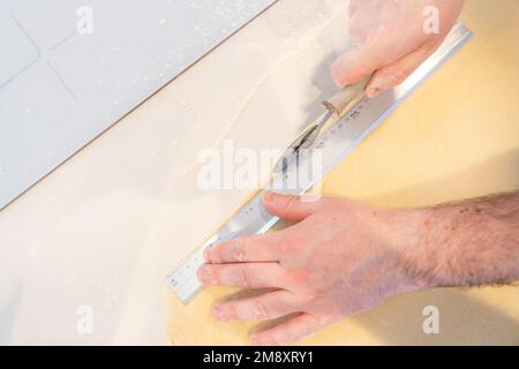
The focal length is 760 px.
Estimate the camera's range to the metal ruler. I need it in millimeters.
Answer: 617
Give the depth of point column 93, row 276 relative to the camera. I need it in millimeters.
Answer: 618
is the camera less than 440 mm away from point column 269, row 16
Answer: no
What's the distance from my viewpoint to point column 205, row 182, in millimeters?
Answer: 627
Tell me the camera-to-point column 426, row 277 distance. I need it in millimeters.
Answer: 563
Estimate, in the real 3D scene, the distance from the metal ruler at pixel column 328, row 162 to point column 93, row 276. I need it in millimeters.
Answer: 211
